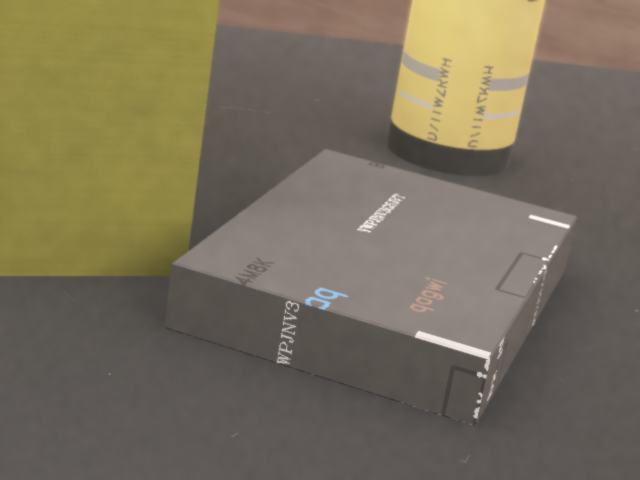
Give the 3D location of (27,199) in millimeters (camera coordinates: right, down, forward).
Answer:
(-111, -15, 525)

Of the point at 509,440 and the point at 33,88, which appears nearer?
the point at 509,440

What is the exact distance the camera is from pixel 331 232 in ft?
1.812

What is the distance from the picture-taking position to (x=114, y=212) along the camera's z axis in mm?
538

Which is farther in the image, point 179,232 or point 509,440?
point 179,232

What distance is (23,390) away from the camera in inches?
18.08

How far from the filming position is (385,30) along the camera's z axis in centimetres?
319.5

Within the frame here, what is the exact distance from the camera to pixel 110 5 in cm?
50.4

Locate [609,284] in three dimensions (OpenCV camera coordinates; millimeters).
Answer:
(129, 20, 618)

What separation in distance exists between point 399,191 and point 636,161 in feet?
0.773

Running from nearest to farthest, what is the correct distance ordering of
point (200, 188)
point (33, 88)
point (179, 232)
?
1. point (33, 88)
2. point (179, 232)
3. point (200, 188)

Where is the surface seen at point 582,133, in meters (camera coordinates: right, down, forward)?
(0.157, -0.064, 0.825)

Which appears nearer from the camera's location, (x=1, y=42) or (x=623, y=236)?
(x=1, y=42)

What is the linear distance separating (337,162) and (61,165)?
150 mm

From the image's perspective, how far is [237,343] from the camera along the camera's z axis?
1.658 ft

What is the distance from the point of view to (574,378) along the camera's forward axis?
528mm

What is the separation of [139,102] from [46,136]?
3.7cm

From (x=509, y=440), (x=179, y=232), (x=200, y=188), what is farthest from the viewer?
(x=200, y=188)

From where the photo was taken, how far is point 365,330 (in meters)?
0.485

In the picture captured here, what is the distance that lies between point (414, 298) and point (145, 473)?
13.0cm

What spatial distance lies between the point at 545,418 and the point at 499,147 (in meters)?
0.257

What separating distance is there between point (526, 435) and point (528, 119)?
0.384 meters

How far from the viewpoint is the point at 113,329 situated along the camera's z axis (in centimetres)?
50.8
